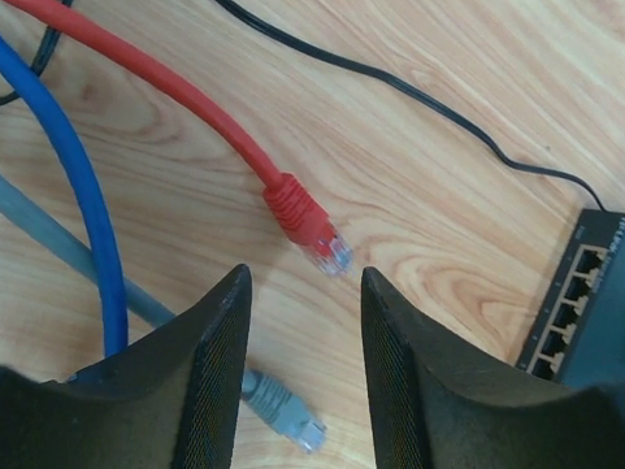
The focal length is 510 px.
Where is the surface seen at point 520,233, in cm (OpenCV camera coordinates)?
(9.7, -0.1, 23.7)

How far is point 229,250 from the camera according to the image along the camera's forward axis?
0.538 ft

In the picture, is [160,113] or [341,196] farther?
[341,196]

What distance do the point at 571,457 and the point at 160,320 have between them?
12.9 cm

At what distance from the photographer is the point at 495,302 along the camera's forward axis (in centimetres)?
23.6

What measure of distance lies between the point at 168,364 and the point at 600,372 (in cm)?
23.4

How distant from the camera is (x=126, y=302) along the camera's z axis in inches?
5.44

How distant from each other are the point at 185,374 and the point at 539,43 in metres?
0.22

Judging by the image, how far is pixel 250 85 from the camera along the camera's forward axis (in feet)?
0.52

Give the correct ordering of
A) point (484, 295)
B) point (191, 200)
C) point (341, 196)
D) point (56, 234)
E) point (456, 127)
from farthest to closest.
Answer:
point (484, 295) > point (456, 127) > point (341, 196) > point (191, 200) > point (56, 234)

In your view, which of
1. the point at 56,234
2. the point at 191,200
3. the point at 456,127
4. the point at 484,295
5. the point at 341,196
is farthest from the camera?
the point at 484,295

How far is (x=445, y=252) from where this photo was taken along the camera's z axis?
214mm

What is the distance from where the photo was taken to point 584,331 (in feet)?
0.77

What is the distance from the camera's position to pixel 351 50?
0.18 m

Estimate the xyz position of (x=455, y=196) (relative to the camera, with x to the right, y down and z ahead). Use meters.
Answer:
(0.060, -0.016, 0.212)

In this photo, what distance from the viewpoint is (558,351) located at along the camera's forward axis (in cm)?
23.7

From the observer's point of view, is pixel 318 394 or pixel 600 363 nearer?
pixel 318 394

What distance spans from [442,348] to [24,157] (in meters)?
0.11

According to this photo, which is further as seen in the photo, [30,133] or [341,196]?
[341,196]

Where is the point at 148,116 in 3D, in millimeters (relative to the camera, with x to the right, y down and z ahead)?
(-47, -34, 145)

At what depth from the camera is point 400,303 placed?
4.50 inches

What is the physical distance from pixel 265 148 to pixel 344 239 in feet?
0.15

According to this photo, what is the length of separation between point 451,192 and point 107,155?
135mm
